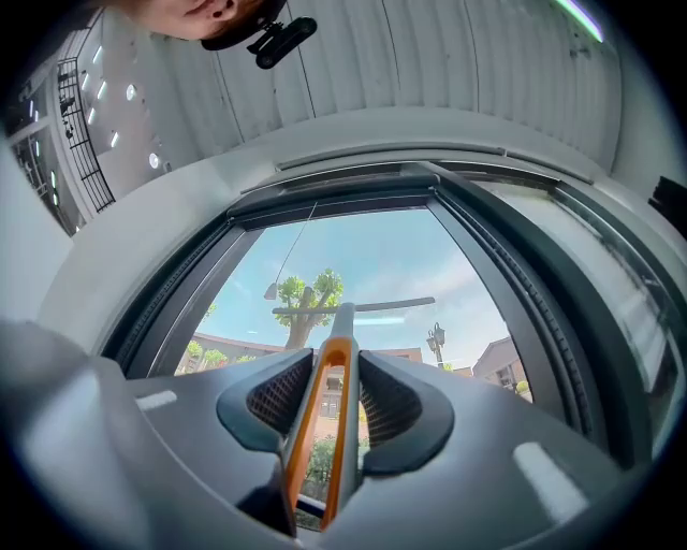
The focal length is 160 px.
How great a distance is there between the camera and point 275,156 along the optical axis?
1038 mm

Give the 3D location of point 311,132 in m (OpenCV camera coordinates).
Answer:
(-0.200, -1.011, 0.958)

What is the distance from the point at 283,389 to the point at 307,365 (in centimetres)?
2.6

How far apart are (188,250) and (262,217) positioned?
293 mm

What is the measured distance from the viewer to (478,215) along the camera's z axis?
28.9cm

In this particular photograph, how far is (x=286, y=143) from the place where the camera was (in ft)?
3.29

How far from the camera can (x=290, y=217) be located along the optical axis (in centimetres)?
57.5

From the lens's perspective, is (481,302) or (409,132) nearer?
(481,302)

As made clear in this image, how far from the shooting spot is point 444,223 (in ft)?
1.34

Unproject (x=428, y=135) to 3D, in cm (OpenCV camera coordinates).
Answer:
(62.4, -94.6, 84.7)

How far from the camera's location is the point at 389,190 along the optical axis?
1.572ft

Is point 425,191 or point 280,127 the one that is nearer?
point 425,191

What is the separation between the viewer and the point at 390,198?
481mm

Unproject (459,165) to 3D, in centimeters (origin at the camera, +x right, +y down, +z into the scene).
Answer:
(89.1, -78.1, 90.7)

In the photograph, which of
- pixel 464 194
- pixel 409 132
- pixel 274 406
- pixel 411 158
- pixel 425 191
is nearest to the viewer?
pixel 274 406

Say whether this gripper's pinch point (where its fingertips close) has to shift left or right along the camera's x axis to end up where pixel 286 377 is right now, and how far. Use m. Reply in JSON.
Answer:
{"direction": "left", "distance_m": 0.020}

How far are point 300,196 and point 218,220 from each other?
0.37 metres

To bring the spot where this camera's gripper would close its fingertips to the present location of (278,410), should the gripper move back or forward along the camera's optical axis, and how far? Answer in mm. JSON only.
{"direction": "back", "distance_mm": 43}

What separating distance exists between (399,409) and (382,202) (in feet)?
1.79

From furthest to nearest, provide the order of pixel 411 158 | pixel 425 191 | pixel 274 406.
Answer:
pixel 411 158 > pixel 425 191 > pixel 274 406

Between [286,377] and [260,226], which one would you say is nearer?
[286,377]

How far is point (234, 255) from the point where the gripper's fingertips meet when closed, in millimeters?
658

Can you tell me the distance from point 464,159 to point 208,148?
2139mm

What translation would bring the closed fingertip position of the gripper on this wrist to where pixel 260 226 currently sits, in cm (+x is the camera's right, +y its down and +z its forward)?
(-32.0, -24.1, 51.3)

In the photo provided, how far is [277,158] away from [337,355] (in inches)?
54.95

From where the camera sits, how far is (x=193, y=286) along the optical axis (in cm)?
41.0

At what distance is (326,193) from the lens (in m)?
0.52
